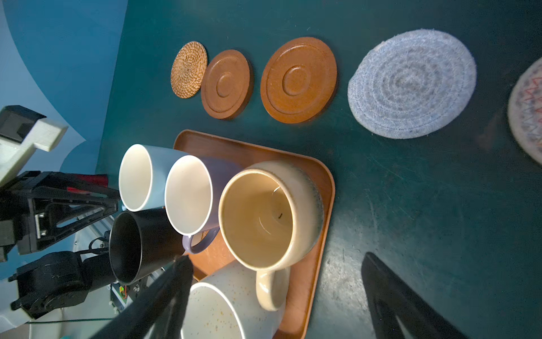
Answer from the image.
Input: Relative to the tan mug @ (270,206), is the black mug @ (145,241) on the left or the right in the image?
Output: left
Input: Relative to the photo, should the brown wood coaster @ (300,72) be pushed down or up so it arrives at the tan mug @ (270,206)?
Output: down
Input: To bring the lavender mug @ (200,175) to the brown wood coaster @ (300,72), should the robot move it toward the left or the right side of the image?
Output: right
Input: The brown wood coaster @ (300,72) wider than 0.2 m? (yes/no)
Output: no
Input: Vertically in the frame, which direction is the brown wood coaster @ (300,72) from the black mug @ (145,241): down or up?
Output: up
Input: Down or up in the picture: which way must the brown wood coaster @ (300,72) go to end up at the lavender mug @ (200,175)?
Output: down
